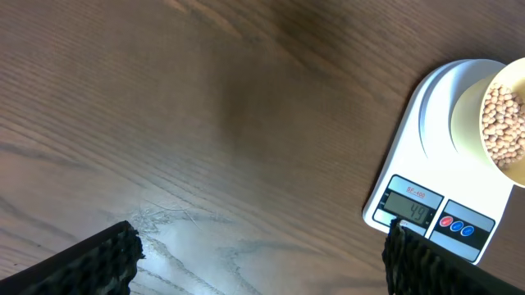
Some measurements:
Please estimate the fingertips' distance from the bowl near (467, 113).
249 millimetres.
Please estimate the fingertips' distance from the scale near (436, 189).
267 millimetres.
Please estimate the fingertips' distance from the display.
238 millimetres.
